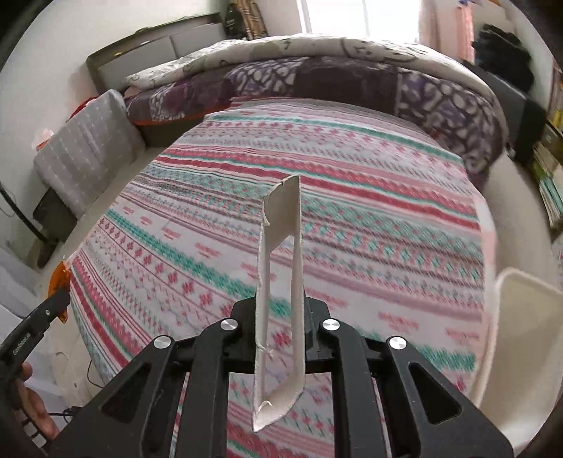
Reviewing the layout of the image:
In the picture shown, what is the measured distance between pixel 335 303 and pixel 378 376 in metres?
0.122

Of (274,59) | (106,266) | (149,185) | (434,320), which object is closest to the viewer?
(434,320)

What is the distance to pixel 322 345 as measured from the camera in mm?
70

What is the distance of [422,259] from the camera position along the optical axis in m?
0.186

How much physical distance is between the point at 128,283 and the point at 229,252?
0.154 m

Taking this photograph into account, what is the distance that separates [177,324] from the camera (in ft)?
0.621

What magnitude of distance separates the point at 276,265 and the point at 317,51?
0.616 m

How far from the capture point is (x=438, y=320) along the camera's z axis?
147mm

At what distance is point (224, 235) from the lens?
24.9 cm

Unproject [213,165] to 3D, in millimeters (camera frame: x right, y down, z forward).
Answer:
(-115, -111, 343)

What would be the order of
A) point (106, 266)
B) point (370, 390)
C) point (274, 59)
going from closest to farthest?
point (370, 390) < point (106, 266) < point (274, 59)

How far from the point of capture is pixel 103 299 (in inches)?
8.59

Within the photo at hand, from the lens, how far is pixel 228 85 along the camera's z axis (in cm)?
57.1

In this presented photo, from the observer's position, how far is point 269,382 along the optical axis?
0.483 ft

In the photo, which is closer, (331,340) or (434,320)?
(331,340)

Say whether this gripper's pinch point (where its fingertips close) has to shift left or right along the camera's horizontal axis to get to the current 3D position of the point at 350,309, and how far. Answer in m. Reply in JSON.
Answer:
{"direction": "right", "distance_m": 0.059}

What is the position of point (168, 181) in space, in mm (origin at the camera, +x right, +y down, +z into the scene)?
(-202, -88, 341)

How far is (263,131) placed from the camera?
370mm

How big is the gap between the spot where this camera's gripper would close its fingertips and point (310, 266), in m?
0.083

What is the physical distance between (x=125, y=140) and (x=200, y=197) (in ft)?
3.978

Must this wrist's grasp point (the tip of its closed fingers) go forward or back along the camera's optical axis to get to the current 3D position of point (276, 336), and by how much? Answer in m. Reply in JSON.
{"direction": "forward", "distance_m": 0.042}

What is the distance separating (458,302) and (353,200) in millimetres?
167

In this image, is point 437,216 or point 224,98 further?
point 224,98

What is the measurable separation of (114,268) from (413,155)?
49.1cm

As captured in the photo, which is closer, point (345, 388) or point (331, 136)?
point (345, 388)

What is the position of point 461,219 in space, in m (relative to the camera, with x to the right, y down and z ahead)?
(0.223, -0.014, 0.201)

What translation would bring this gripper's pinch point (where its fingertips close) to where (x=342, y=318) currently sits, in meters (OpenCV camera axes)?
(0.051, 0.039, 0.042)
